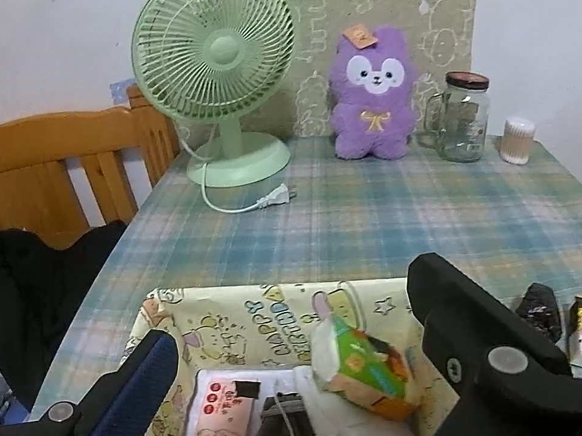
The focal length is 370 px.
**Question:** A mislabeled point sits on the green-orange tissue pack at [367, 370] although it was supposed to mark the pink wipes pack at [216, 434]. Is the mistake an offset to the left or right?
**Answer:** right

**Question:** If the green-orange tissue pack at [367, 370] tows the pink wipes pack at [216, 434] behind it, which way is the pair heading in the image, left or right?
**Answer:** right

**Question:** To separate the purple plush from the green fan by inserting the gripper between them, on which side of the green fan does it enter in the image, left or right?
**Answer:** right

